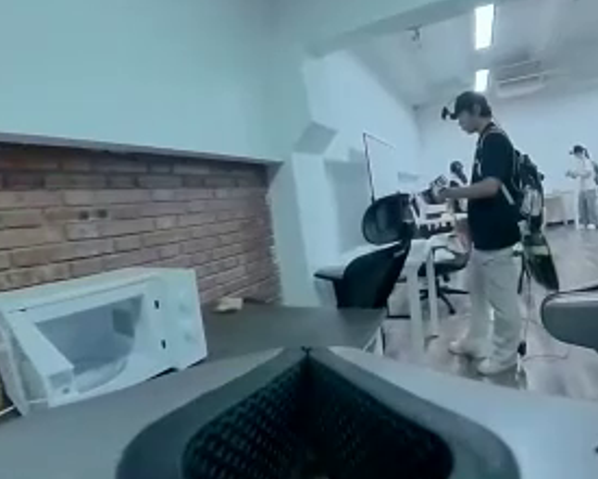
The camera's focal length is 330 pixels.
Distance of the point at <164, 345> from the lens (centimeters)?
79.1 centimeters.
If I drew a straight line from the microwave near <98, 336> to the point at <220, 40>, how long would it be (centimeters)?
140.8 centimeters.
which is deeper the microwave near <98, 336> or the point at <220, 40>
The point at <220, 40>.
